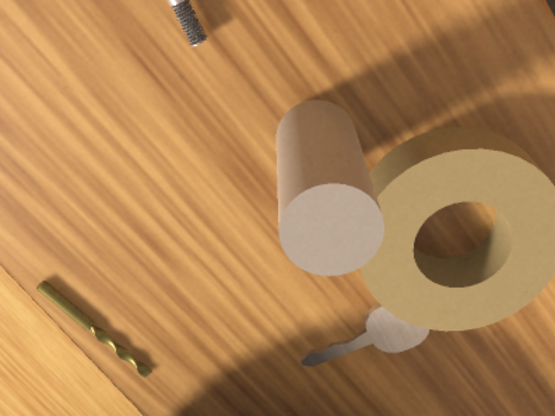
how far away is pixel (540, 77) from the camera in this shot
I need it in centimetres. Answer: It's about 22.2 cm away.
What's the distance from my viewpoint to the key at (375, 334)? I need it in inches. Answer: The depth is 10.3 in.
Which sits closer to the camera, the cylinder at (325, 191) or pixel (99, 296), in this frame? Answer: The closer one is the cylinder at (325, 191).
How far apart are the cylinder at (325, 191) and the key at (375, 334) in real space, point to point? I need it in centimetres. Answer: Close to 10.9 cm.
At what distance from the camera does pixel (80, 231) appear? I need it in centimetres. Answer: Approximately 24.5 cm.
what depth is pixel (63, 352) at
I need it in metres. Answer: Maybe 0.267 m.
